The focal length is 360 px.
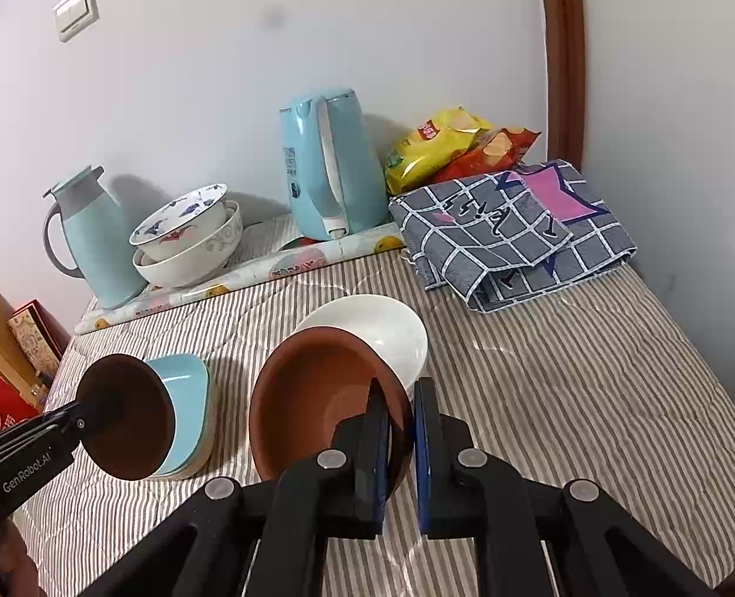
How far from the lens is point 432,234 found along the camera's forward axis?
384 mm

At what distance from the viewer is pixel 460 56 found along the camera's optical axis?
492mm

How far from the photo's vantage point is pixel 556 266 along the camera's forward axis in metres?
0.381

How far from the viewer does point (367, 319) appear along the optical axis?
340 millimetres

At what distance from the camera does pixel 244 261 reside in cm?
52.5

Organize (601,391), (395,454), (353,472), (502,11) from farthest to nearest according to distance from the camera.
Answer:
(502,11), (601,391), (395,454), (353,472)

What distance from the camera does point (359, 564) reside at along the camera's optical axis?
0.218 metres

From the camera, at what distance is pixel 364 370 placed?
0.128m

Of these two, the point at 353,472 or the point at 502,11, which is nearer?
the point at 353,472

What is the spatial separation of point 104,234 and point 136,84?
0.844 ft

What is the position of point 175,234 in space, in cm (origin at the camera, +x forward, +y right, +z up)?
(44.1, -26.6, 8.7)

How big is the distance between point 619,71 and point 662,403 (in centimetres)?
48.6

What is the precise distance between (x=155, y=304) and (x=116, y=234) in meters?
0.155

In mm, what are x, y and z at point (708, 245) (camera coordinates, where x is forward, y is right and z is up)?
(312, 445, 71)

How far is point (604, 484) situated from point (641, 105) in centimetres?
50.5

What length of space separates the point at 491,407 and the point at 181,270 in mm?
425

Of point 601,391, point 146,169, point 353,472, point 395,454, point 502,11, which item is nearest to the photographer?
point 353,472

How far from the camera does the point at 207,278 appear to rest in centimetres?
49.9

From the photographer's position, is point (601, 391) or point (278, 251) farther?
point (278, 251)

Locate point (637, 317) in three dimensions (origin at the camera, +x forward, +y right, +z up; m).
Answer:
(0.318, 0.297, -0.022)

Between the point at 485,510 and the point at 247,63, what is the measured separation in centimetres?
61.9

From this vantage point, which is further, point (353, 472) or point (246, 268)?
point (246, 268)

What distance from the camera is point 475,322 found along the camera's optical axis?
365mm
